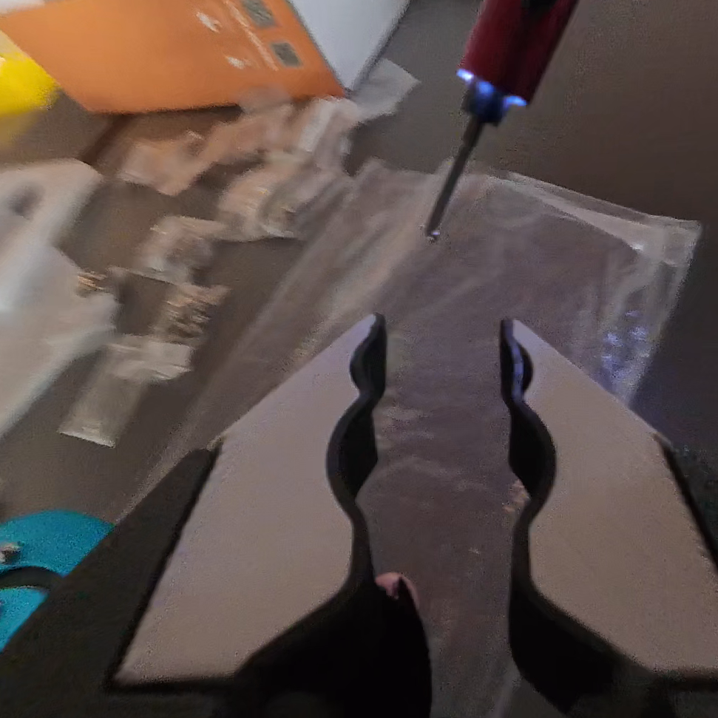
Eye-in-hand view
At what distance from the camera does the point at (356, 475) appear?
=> approximately 10.3 cm
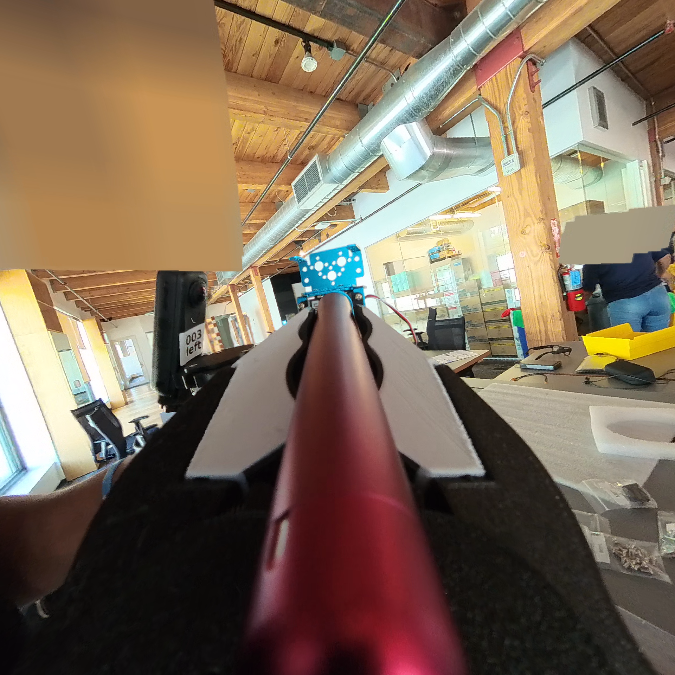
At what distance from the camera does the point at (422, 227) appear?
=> approximately 481.9 cm
